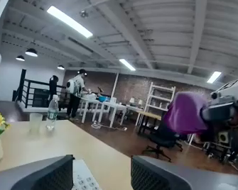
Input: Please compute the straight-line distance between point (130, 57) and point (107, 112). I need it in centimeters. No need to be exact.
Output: 279 centimeters
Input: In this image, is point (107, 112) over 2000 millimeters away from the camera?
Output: yes
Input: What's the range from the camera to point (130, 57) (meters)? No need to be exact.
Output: Approximately 4.85 meters.
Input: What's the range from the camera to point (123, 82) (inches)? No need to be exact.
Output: Looks like 234 inches.
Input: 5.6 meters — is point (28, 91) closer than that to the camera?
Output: yes
